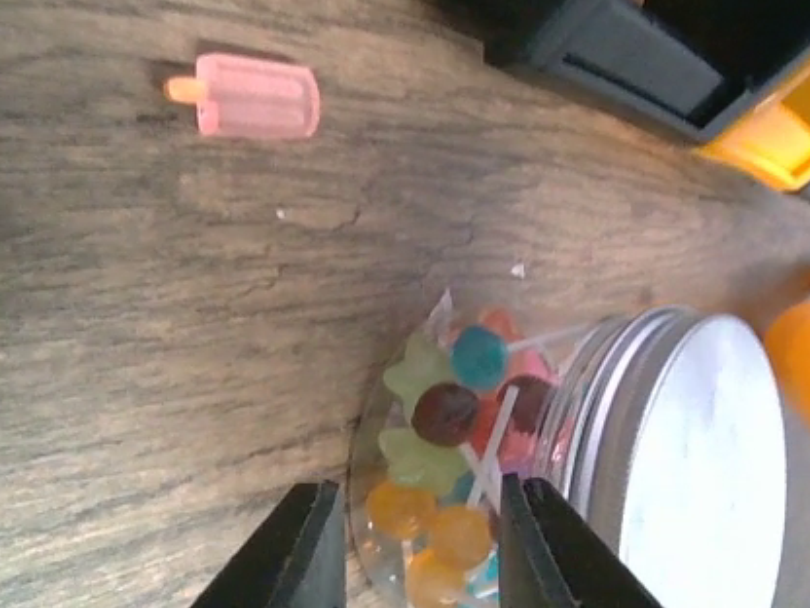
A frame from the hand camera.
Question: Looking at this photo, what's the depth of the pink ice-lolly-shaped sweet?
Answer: Around 14.9 cm.

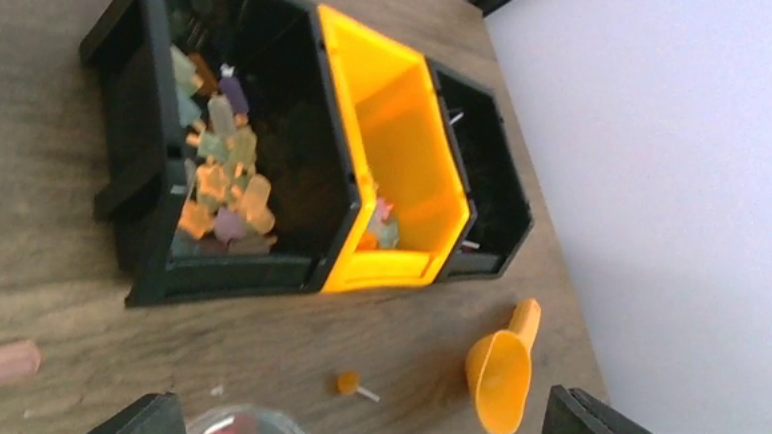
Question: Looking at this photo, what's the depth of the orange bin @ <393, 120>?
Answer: Around 43.2 cm.

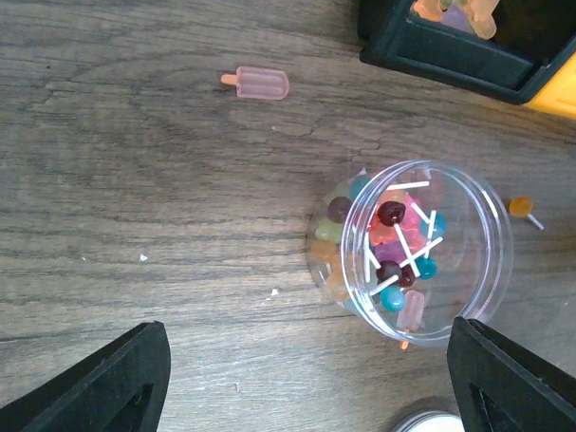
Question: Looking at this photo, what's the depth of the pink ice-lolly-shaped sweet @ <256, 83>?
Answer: Around 19.3 cm.

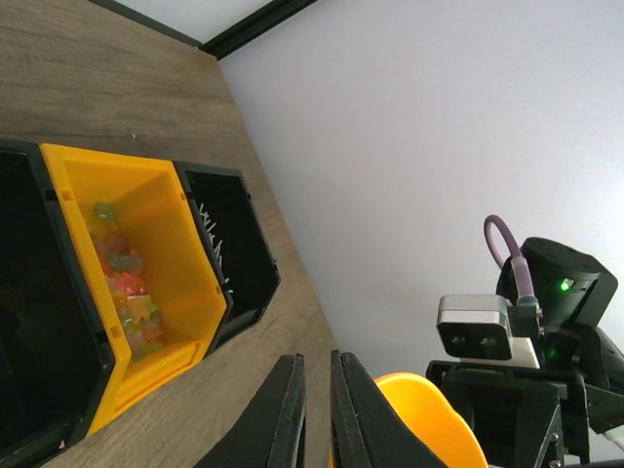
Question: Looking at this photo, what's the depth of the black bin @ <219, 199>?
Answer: Around 45.4 cm.

